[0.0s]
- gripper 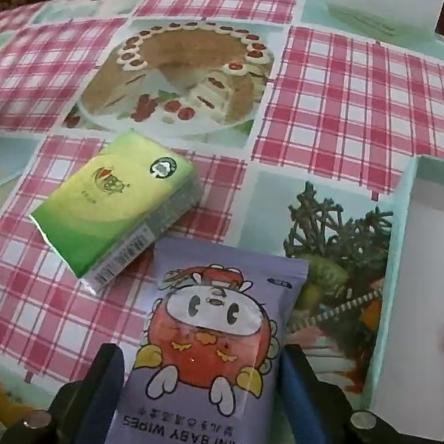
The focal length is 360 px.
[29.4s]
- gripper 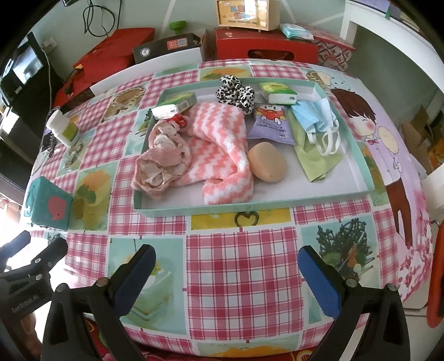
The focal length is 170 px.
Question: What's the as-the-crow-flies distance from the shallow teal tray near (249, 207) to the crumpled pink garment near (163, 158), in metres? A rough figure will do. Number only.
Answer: 0.11

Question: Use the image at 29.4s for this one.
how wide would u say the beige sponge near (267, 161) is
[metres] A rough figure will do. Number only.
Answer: 0.05

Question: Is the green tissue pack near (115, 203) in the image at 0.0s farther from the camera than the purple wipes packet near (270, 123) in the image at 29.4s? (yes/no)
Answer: no

